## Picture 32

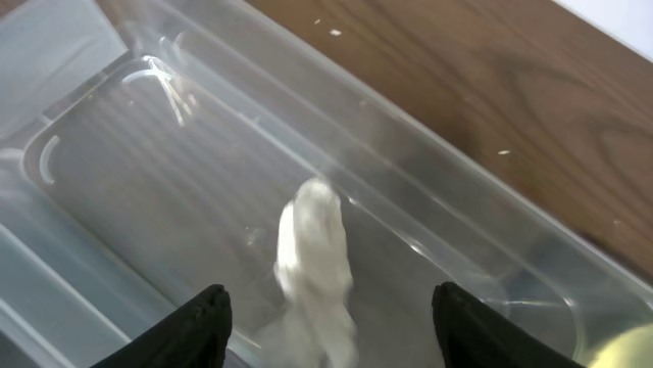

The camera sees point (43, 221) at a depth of 199 mm.
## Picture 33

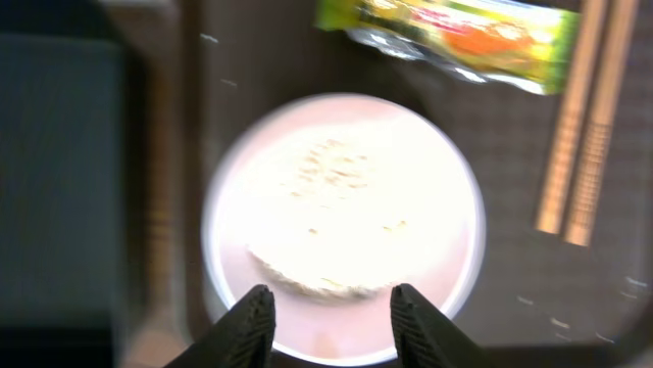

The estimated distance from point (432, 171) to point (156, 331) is 183 mm.
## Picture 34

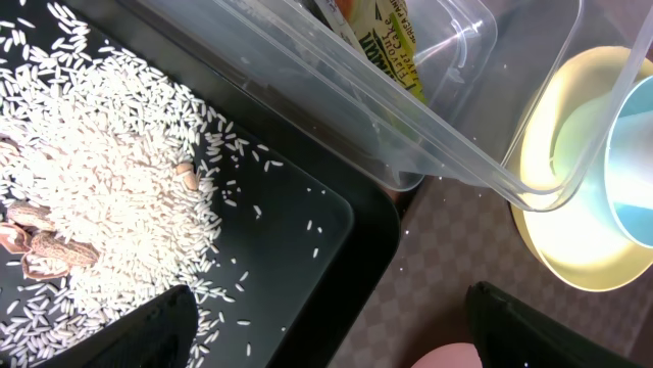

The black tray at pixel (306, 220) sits 200 mm from the camera.
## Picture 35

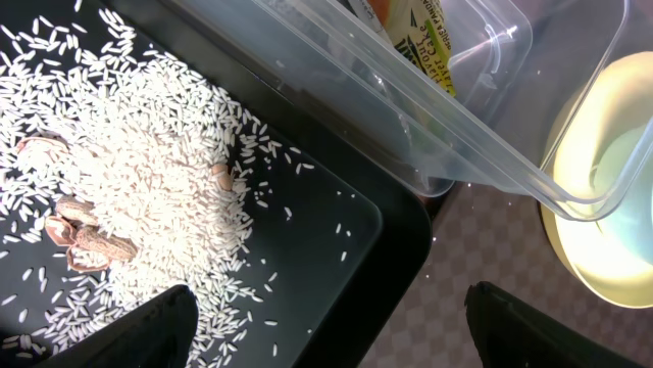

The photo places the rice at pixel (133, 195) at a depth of 170 mm.
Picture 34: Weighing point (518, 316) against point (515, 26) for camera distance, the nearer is point (518, 316).
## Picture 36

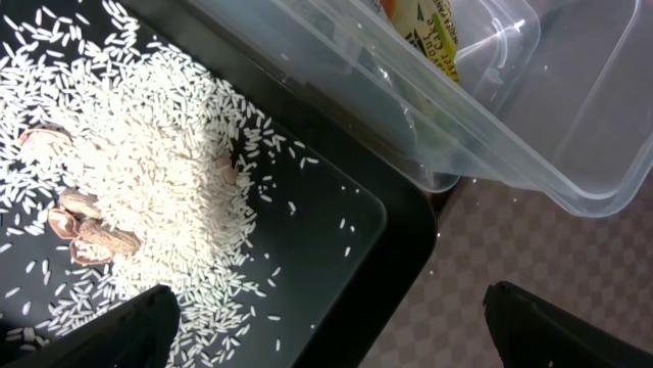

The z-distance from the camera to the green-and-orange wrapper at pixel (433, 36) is 180 mm.
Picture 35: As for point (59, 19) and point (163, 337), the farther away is point (59, 19).
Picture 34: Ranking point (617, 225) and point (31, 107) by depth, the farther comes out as point (617, 225).
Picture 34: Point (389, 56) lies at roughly 187 mm from the camera.
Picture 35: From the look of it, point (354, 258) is 206 mm from the camera.
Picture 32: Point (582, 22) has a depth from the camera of 298 mm.
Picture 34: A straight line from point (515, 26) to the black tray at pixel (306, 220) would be 203 mm long.
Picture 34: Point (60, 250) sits 160 mm from the camera.
